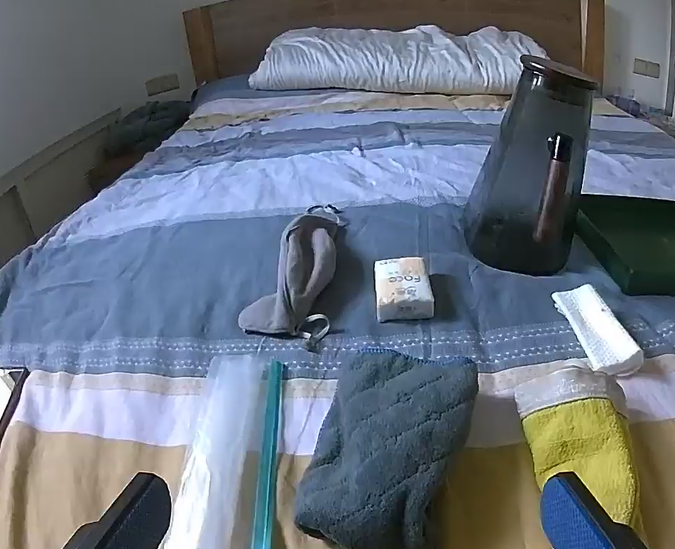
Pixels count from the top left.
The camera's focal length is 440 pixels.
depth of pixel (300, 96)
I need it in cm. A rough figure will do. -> I'd estimate 148 centimeters.
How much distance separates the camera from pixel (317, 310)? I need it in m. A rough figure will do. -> It's 0.45 meters away.
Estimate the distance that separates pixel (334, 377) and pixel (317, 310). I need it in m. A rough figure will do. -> Somewhere around 0.10 meters.
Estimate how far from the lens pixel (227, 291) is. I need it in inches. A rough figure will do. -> It's roughly 20 inches from the lens.
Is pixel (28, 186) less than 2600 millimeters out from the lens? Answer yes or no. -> Yes
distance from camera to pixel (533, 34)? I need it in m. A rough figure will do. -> Its depth is about 1.62 meters.
